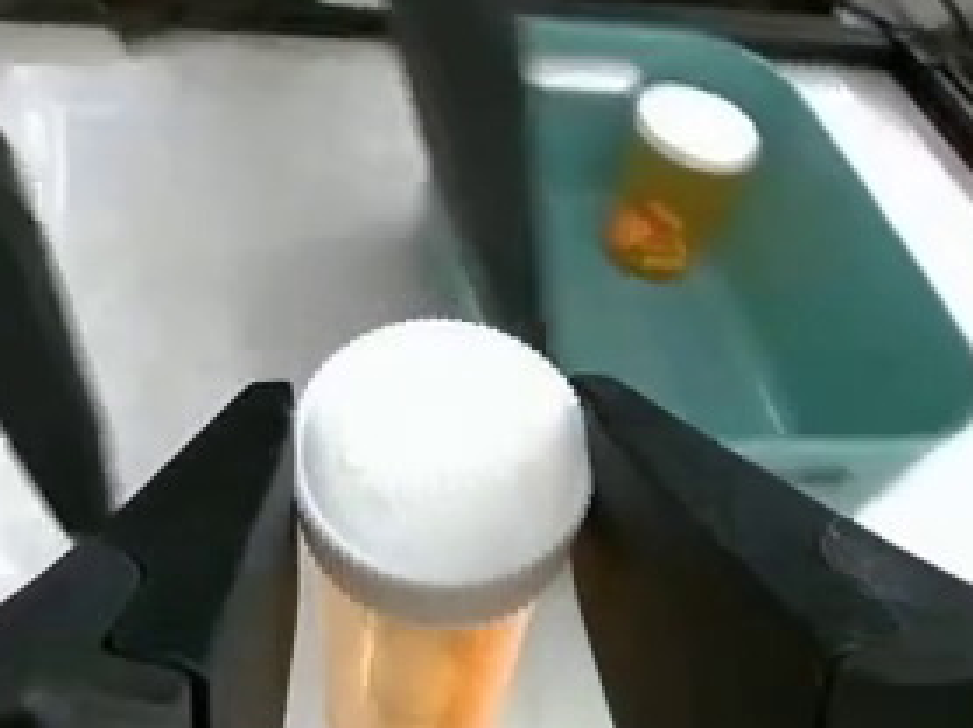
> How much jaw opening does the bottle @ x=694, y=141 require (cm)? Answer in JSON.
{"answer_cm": 4.3}
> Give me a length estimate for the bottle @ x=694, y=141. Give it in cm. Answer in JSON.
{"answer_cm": 7.4}
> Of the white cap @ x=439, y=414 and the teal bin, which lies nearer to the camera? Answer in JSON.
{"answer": "white cap"}
